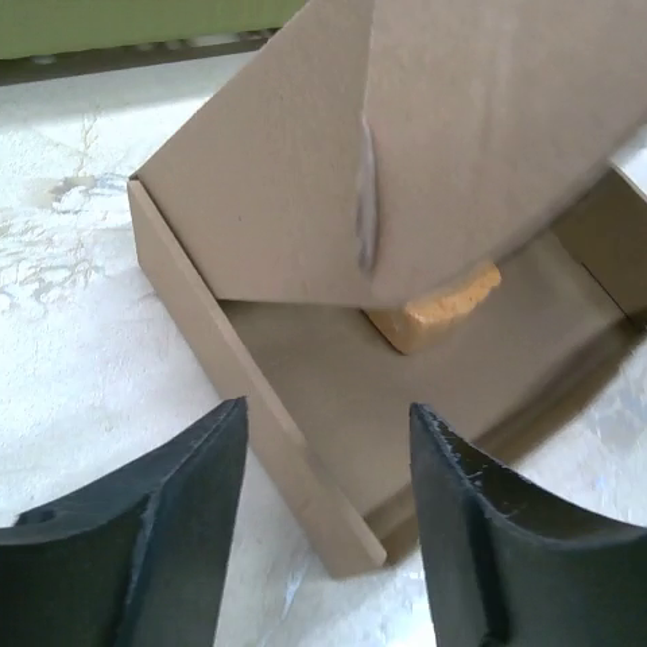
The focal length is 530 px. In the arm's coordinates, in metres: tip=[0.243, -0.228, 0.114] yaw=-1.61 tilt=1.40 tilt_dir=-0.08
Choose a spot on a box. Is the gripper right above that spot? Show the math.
Box: at (227, 212)
Where the gripper would land: (300, 464)
Offset right in the image ~ -0.037 m
Offset up in the image ~ 0.074 m
Image right, in the arm's axes = (cos(yaw), sin(yaw)) = (cos(-1.61), sin(-1.61)) = (-0.039, -0.999)
Image up, in the arm's axes = (-sin(yaw), cos(yaw)) = (0.999, -0.039)
Move = offset right * image right + offset up * image up = -0.037 * (-0.039, -0.999) + 0.074 * (0.999, -0.039) = (0.075, 0.034) m
New position = tip + move = (0.243, -0.228) + (0.075, 0.034) = (0.318, -0.194) m
Distance to move = sqrt(0.075**2 + 0.034**2) = 0.082 m
Lined up (within 0.02 m)? 0.082 >= 0.02, so no
